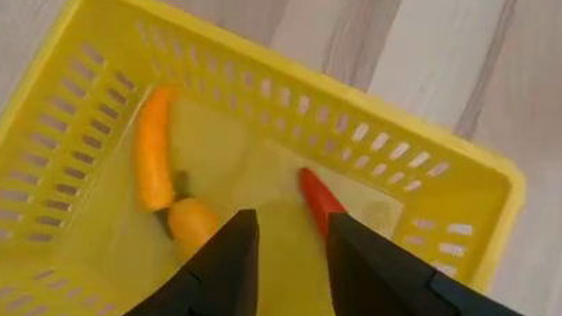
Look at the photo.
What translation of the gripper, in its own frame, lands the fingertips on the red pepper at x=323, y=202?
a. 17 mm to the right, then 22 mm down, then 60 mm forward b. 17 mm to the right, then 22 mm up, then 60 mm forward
a
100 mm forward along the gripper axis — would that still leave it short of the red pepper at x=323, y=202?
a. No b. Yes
a
